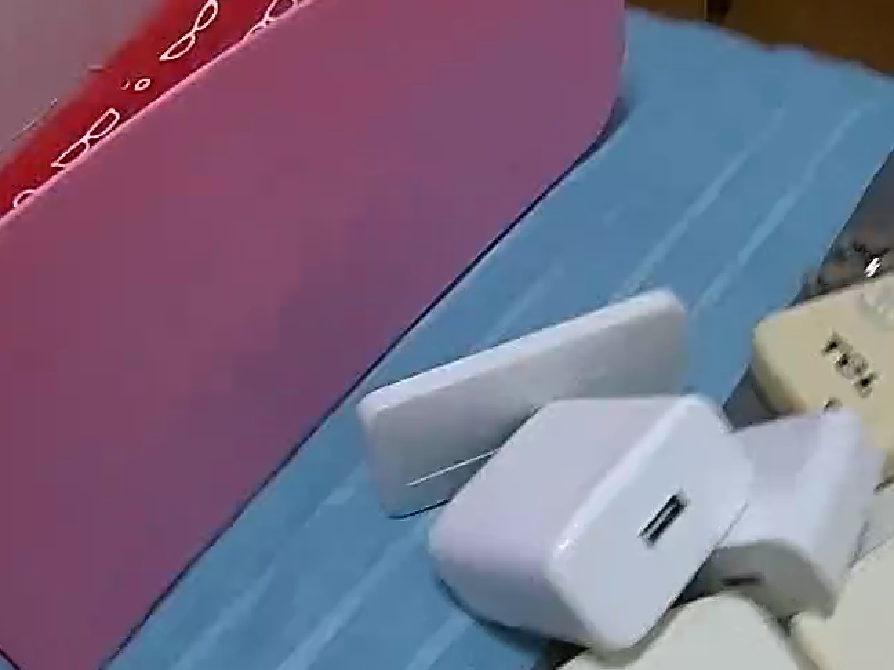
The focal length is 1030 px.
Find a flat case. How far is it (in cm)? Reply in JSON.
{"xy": [526, 394], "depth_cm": 23.4}
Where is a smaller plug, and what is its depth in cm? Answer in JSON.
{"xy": [795, 506], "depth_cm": 20.8}
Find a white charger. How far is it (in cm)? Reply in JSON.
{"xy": [593, 521], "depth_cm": 19.3}
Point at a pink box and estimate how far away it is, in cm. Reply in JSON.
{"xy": [257, 305], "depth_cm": 22.7}
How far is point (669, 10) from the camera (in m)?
1.294
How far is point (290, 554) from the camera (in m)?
0.246
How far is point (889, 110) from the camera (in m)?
0.371
